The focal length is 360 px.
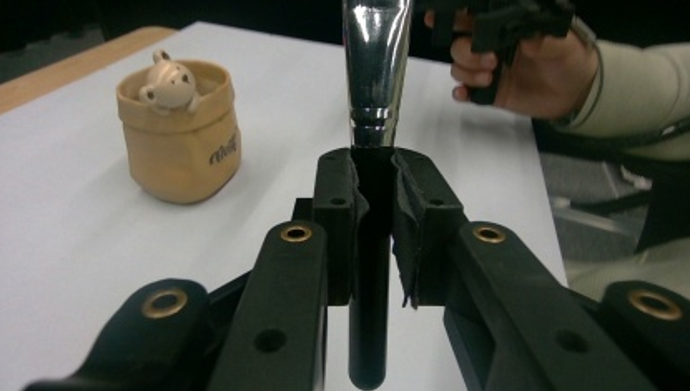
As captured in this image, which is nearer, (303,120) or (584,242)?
(303,120)

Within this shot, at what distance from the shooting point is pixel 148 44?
0.532 m

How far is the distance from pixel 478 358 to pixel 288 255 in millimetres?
41

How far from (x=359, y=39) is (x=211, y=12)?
1.127m

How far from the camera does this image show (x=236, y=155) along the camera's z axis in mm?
289

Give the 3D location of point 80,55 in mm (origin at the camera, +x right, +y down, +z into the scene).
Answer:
(-361, -191, 490)

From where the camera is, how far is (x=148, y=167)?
24.9 centimetres

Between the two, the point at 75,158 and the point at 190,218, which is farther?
the point at 75,158

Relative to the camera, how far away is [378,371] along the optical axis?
0.104 meters

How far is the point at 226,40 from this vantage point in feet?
1.750

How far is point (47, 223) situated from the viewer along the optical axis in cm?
24.8

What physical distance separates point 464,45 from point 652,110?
180 millimetres

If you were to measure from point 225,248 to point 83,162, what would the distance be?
6.39 inches

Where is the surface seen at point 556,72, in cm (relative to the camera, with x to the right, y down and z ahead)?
(18.3, -10.7, 31.0)

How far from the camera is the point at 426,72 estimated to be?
0.503m

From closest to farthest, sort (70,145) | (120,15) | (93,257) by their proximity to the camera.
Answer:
1. (93,257)
2. (70,145)
3. (120,15)

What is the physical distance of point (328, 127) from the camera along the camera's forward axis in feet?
1.218

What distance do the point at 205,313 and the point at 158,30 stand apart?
0.658m

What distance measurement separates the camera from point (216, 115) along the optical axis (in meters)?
0.249

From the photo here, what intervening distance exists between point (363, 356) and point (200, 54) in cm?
49.5

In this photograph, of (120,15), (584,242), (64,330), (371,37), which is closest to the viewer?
(371,37)

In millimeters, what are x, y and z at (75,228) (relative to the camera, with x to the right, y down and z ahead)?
(-185, 23, 247)

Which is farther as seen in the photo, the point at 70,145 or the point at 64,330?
the point at 70,145
